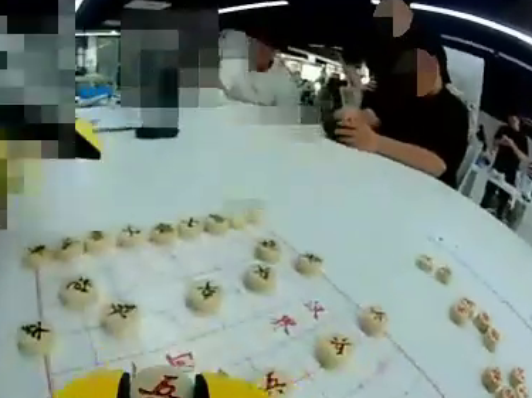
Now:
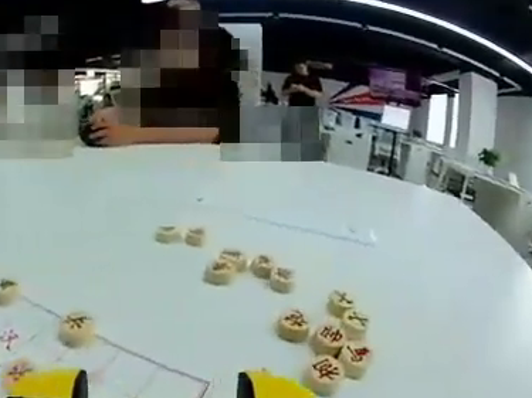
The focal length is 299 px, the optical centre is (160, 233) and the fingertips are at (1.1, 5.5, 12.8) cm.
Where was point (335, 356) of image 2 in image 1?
out of view
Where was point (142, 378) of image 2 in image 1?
[411, 379]
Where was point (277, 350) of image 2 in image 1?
[479, 392]
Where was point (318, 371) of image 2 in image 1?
out of view
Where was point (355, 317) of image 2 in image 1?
[522, 391]
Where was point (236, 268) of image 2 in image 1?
[468, 315]
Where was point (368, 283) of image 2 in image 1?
out of view
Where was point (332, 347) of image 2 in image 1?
out of view
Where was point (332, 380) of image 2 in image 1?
out of view
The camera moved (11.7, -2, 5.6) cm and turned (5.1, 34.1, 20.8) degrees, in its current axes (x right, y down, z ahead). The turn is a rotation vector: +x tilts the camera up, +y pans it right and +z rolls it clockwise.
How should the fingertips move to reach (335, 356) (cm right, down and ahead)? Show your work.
Match in image 1: out of view, so can't triangulate
Depth by eye ≈ 17.1 cm
Right of the camera ≈ 12.2 cm
Down from the camera ≈ 8.6 cm
From the fingertips = (right, down, depth) − fingertips = (12.2, 8.6, 17.1) − (1.1, 5.5, 12.8) = (11.1, 3.1, 4.3) cm
Between the fingers? no
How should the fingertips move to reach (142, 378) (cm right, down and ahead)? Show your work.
Match in image 1: (411, 379)
Lens distortion: too large to triangulate
Depth by eye ≈ 16.8 cm
Right of the camera ≈ -1.1 cm
Down from the camera ≈ 9.0 cm
From the fingertips = (right, down, depth) − fingertips = (-1.1, 9.0, 16.8) − (1.1, 5.5, 12.8) = (-2.2, 3.5, 4.0) cm
Between the fingers? no
